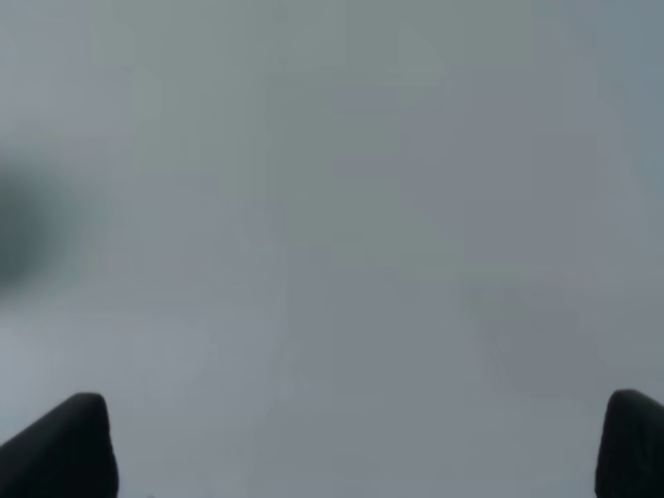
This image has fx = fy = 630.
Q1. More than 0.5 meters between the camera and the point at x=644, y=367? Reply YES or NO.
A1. NO.

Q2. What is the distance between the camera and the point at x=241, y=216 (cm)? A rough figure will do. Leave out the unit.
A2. 32

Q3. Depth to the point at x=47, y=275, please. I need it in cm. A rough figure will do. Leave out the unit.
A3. 33

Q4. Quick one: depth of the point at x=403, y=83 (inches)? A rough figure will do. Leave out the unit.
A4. 12

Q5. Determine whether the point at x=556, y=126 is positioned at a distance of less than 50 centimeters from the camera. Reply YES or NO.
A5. YES.

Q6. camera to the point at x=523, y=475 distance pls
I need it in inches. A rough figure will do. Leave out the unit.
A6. 12

